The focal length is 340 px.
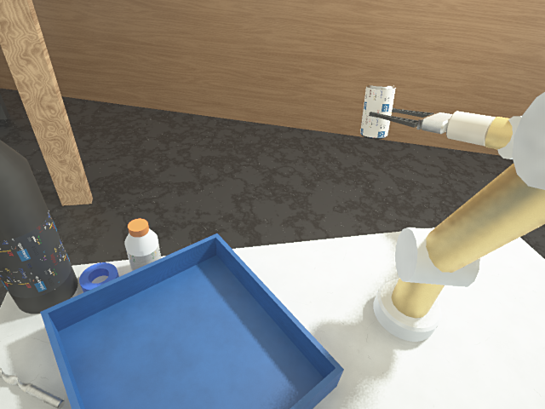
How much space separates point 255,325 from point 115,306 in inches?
8.89

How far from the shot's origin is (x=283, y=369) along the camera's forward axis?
1.584 ft

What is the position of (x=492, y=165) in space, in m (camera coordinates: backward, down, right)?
(-2.477, -0.283, 1.608)

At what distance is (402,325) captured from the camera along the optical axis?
52.1 cm

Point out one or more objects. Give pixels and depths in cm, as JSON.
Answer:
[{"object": "can", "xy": [379, 105], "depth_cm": 78.5}, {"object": "tray", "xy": [187, 339], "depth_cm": 50.6}]

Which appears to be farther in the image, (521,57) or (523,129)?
(521,57)

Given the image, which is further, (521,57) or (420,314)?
(521,57)

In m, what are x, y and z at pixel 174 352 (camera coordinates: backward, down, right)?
(-0.489, 0.213, -0.141)

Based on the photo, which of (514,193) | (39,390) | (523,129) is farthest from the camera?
(39,390)

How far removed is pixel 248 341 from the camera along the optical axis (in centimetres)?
51.2

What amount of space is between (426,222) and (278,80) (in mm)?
1437

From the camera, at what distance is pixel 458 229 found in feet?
1.26

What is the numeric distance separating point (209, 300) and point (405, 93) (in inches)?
92.57

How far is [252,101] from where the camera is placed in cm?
262.3

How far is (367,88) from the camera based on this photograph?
79.2 cm

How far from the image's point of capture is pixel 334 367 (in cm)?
44.5

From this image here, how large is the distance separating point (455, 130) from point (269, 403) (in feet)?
1.98

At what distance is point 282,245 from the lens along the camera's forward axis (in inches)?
26.82
